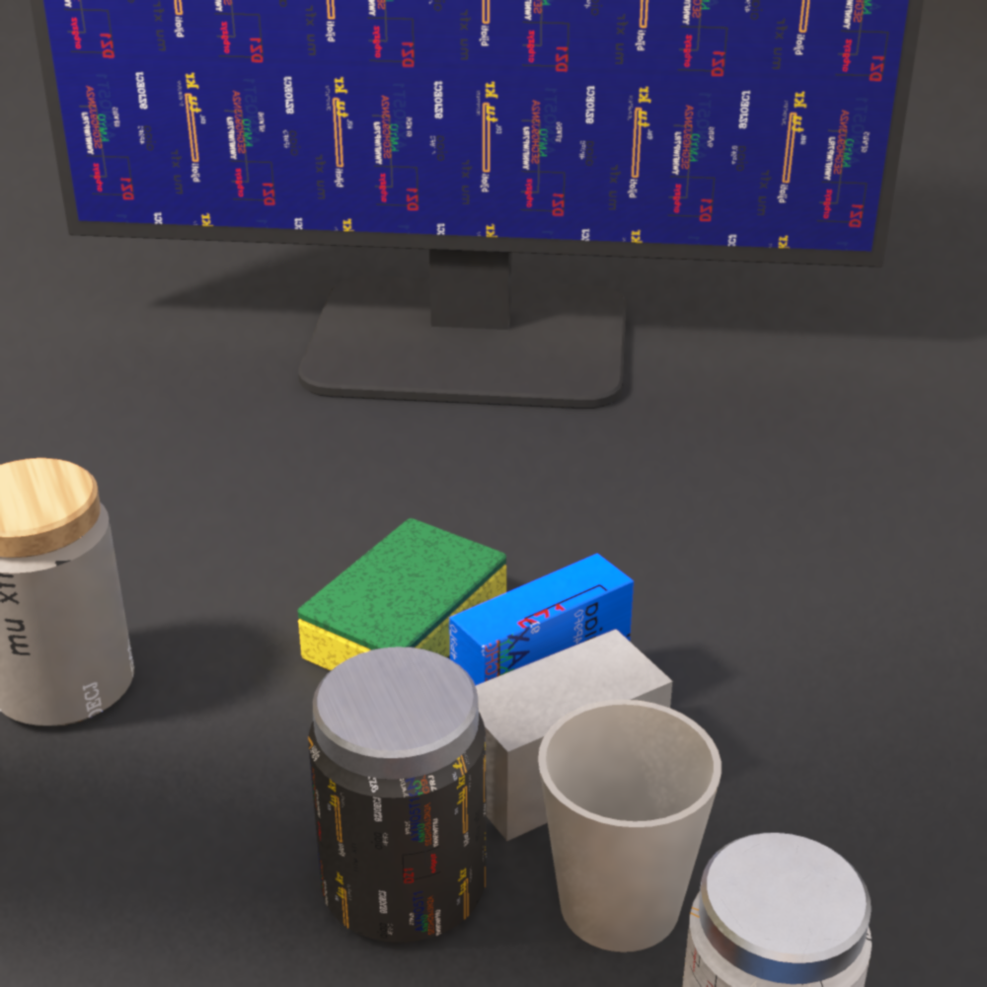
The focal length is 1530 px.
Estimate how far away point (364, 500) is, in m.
0.92
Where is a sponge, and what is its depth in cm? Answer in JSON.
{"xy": [400, 595], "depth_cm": 78.6}
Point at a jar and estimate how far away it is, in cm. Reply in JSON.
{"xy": [399, 794], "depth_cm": 58.8}
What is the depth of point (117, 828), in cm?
69.5
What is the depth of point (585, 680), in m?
0.70
